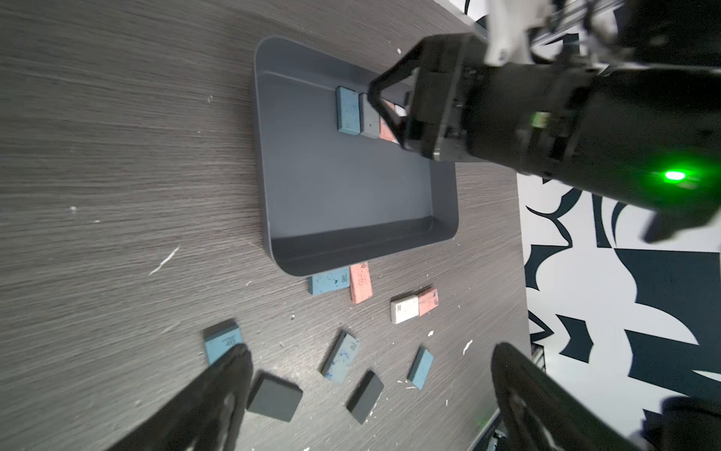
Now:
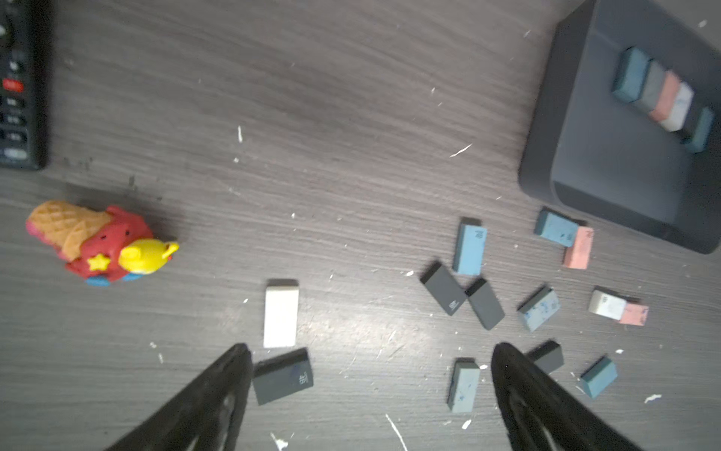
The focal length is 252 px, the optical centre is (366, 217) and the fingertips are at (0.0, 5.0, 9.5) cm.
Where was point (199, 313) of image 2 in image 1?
out of view
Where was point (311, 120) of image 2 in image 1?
out of view
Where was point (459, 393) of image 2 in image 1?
out of view
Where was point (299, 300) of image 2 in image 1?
out of view
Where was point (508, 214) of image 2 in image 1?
[269, 292]
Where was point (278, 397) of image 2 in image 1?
out of view
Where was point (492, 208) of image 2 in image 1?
[244, 298]
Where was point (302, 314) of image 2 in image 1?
out of view
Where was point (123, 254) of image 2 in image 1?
out of view
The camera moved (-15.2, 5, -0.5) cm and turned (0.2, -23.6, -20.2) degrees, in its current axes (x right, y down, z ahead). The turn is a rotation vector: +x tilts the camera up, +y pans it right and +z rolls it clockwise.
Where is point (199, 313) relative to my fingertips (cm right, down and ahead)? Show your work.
Match in image 1: out of view, so can't triangulate
Depth ≈ 18.9 cm
Right of the camera ≈ -12.6 cm
Down from the camera ≈ 6.8 cm
From the fingertips = (right, down, depth) − fingertips = (-12.6, 6.8, 18.9) − (0.0, 5.0, 9.5) = (-12.6, 1.8, 9.4) cm
Between the fingers? no
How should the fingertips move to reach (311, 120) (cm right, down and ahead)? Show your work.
Match in image 1: out of view, so can't triangulate
Depth ≈ 19.7 cm
Right of the camera ≈ -4.3 cm
Down from the camera ≈ -7.1 cm
From the fingertips = (right, down, depth) − fingertips = (-4.3, -7.1, 19.7) − (0.0, 5.0, 9.5) = (-4.3, -12.1, 10.2) cm
Between the fingers? no
